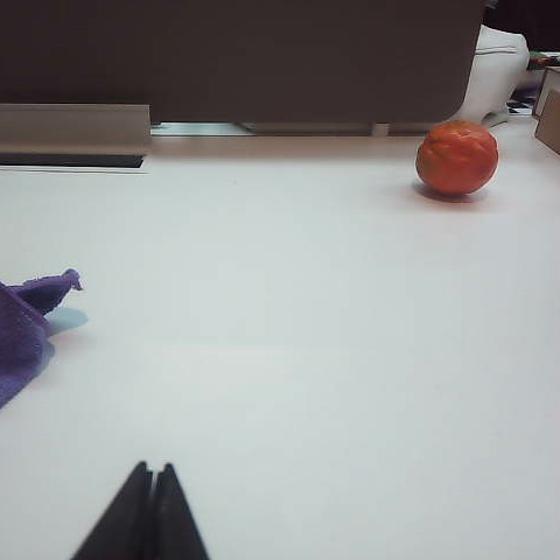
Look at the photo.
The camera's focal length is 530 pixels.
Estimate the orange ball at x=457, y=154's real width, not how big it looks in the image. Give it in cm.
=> 7.4cm
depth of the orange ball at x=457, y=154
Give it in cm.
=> 52.5cm
